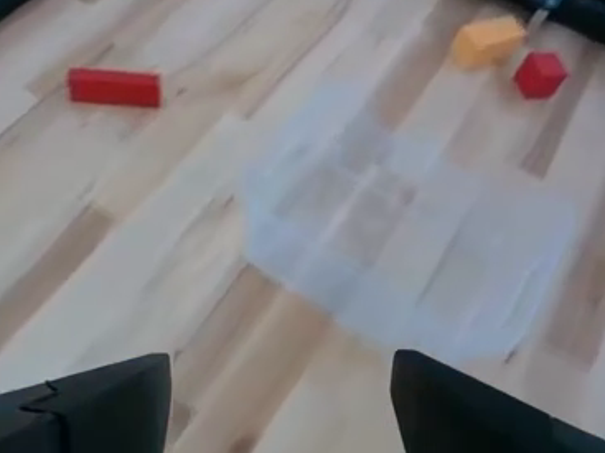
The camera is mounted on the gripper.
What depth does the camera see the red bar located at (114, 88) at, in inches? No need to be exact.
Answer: The red bar located at (114, 88) sits about 18 in away.
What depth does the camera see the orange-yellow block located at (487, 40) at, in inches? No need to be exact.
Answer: The orange-yellow block located at (487, 40) sits about 20 in away.
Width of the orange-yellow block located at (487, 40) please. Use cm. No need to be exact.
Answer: That'd be about 4 cm.
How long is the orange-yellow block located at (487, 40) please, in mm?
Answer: Roughly 69 mm.
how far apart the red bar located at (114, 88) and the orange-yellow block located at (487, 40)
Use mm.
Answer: They're about 352 mm apart.
